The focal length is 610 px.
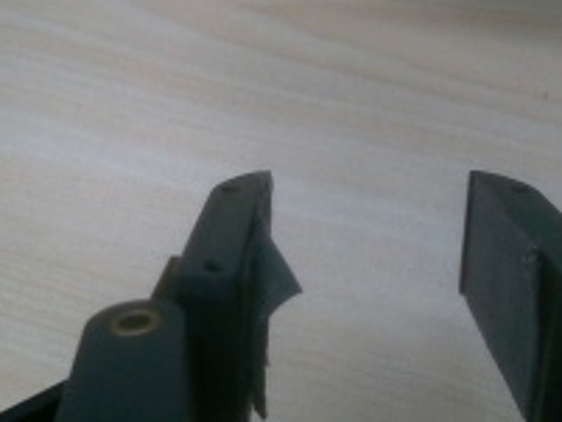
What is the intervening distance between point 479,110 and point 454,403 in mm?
74

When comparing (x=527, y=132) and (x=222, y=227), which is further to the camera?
(x=527, y=132)

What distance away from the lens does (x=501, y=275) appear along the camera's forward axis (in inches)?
3.39

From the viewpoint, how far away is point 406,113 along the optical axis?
161mm

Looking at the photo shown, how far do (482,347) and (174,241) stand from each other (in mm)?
81

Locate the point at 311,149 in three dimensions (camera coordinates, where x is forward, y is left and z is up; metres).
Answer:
(0.163, -0.009, 0.017)

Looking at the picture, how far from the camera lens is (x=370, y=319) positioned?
5.74 inches

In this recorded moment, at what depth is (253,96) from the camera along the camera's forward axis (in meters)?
0.172

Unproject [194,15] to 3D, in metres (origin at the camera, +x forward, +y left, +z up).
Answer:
(0.185, 0.026, 0.060)

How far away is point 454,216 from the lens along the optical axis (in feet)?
0.491

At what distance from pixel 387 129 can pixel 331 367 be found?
0.063 m

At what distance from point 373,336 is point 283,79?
7.5cm

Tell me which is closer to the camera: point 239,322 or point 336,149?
point 239,322

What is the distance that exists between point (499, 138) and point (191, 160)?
0.082 metres

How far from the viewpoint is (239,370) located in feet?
0.249

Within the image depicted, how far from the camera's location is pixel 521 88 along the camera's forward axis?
0.516ft

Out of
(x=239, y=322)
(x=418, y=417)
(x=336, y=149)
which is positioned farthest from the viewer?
(x=336, y=149)

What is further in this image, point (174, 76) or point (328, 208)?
point (174, 76)

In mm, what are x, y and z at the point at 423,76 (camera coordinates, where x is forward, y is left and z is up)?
(164, -39, 37)

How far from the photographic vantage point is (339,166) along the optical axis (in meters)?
0.160

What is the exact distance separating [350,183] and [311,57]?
4.1 centimetres

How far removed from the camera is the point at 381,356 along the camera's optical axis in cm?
14.3

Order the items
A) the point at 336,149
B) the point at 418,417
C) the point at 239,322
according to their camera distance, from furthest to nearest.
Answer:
the point at 336,149 > the point at 418,417 > the point at 239,322
